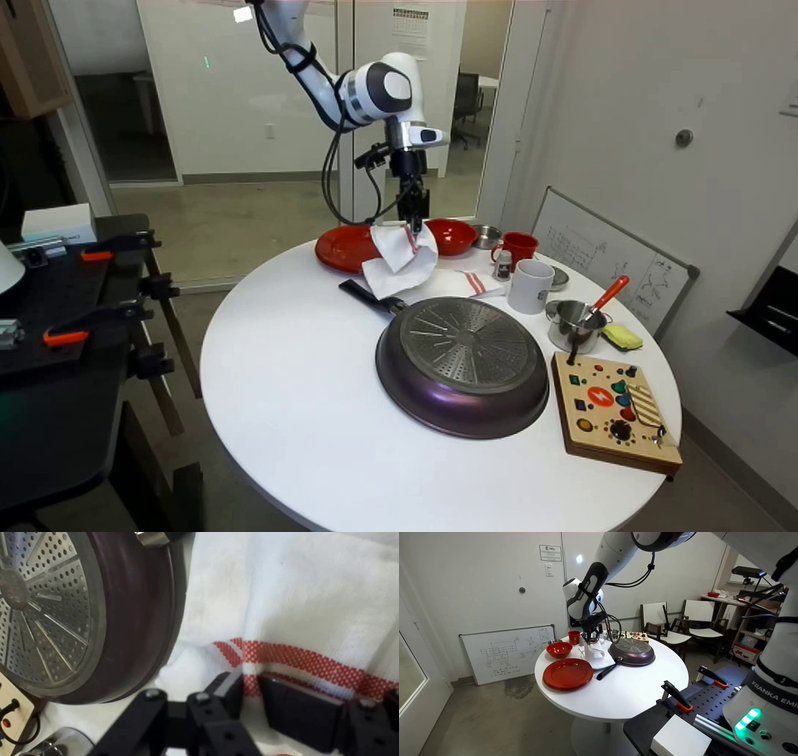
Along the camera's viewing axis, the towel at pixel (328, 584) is 0.144 metres out.
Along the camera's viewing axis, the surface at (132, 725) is 0.106 metres out.
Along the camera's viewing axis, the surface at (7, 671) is 0.374 metres out.
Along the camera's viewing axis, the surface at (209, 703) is 0.123 metres out.
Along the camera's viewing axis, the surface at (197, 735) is 0.111 metres out.
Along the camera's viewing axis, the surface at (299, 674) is 0.153 metres out.
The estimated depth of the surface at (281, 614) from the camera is 0.151 metres.
